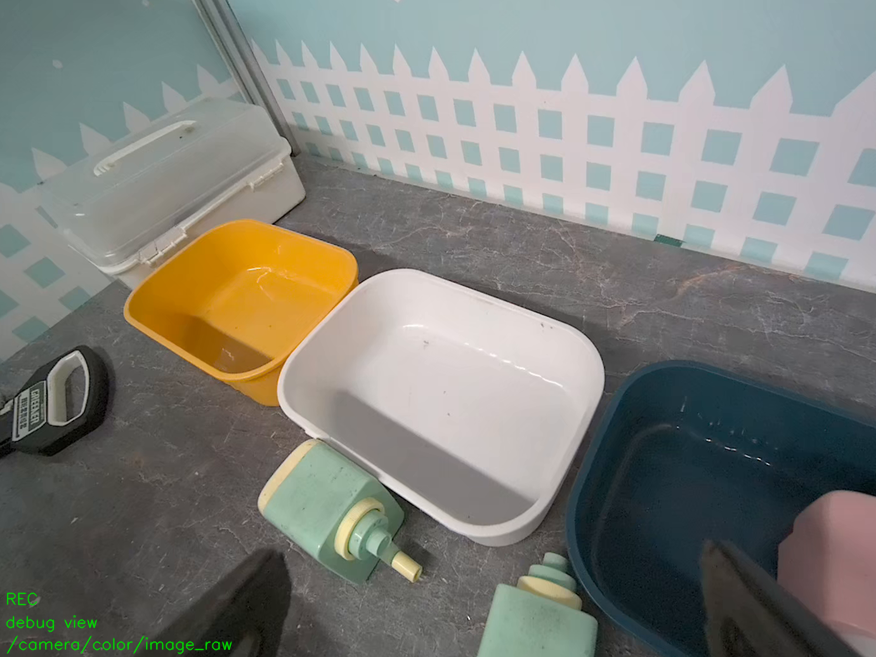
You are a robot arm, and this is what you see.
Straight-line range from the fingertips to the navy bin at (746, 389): 256 millimetres.
